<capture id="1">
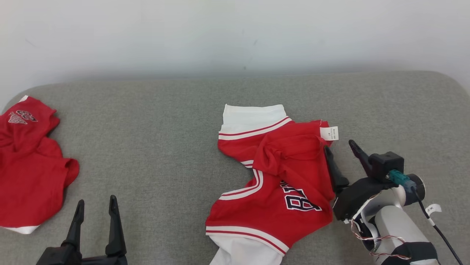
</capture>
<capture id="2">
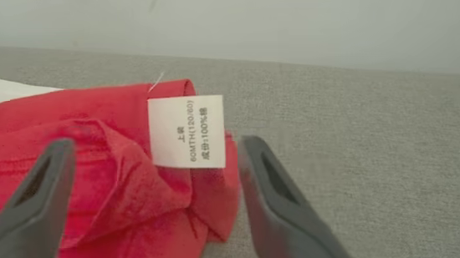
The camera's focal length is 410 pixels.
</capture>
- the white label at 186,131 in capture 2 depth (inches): 6
